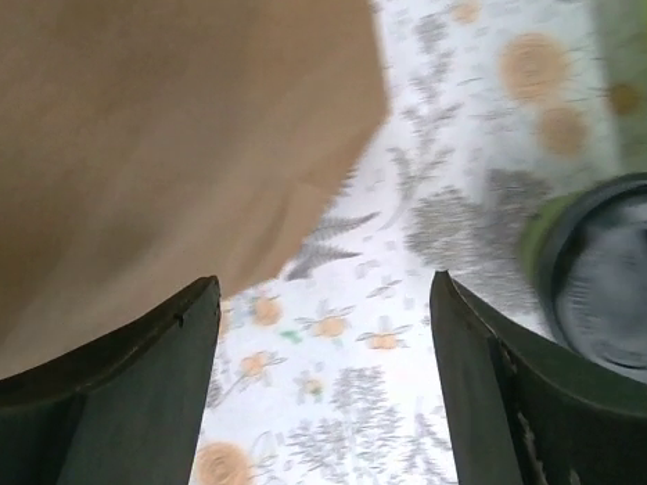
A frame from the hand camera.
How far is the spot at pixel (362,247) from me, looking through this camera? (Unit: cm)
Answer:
34.2cm
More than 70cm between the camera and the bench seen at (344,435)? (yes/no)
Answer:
no
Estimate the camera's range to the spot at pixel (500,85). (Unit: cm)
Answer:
31.8cm
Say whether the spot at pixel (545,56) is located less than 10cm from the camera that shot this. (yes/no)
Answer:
no
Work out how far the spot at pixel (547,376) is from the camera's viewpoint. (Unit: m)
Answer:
0.081m
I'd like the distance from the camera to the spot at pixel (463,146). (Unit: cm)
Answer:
32.6cm
